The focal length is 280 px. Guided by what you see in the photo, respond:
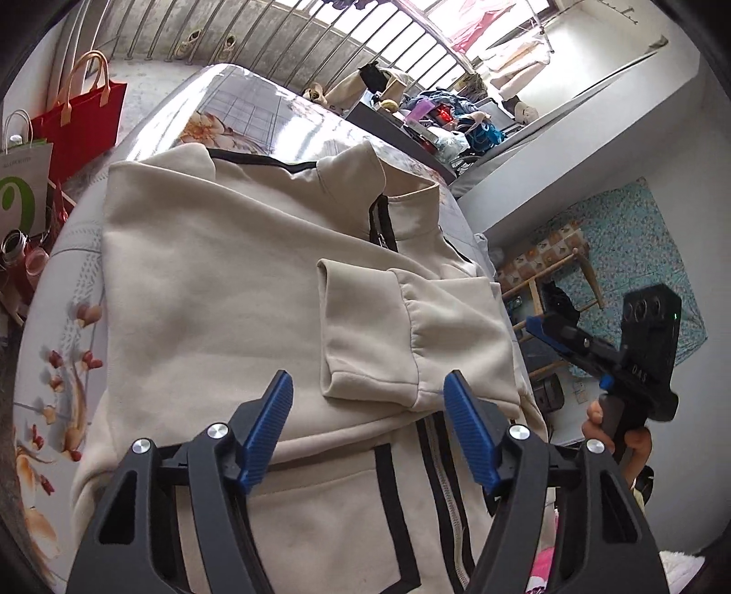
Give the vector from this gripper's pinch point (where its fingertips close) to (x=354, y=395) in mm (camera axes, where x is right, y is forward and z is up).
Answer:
(-7, 38, -19)

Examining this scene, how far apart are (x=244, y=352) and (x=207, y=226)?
0.296 ft

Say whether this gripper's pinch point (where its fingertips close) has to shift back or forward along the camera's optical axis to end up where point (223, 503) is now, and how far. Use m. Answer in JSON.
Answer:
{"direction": "back", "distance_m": 0.083}

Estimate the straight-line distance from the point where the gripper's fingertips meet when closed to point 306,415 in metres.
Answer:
0.04

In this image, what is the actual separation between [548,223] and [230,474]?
2095mm

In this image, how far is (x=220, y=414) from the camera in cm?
12.0

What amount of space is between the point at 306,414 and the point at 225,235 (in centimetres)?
12.6

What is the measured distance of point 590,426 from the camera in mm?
198

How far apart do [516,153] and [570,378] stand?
1534mm

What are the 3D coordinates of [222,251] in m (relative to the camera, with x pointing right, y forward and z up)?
(-0.091, 0.161, 0.036)

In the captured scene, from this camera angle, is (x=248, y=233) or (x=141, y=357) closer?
(x=141, y=357)

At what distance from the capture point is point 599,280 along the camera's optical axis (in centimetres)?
139.6

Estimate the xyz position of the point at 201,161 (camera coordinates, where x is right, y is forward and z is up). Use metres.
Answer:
(-0.126, 0.169, 0.113)

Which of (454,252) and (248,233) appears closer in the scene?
(248,233)

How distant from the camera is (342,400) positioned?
0.17m

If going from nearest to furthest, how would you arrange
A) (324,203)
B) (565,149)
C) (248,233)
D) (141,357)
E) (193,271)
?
(141,357) → (193,271) → (248,233) → (324,203) → (565,149)

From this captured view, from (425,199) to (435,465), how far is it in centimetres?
29.7

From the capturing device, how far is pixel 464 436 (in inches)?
3.48

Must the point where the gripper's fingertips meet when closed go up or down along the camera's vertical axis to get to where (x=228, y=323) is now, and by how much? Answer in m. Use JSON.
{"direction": "up", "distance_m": 0.026}

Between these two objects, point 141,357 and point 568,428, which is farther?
point 568,428

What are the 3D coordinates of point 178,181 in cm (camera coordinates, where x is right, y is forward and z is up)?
(-13.0, 14.9, 8.8)

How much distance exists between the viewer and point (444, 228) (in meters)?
0.46

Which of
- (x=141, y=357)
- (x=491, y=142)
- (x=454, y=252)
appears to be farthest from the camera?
(x=491, y=142)

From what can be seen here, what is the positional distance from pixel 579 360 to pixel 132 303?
1.005 ft

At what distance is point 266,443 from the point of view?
0.267 feet

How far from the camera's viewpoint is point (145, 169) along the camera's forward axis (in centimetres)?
12.8

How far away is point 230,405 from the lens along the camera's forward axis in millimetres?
125
